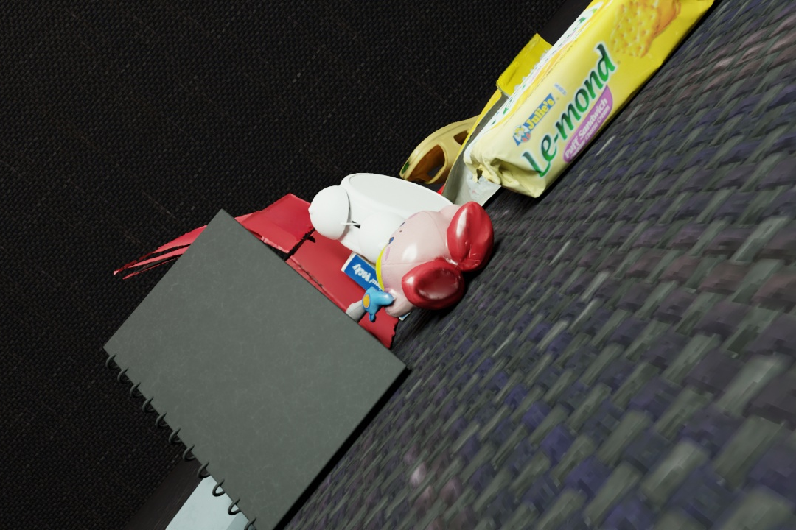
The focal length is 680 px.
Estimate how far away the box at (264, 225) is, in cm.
71.9
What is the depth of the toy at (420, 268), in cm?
57.8
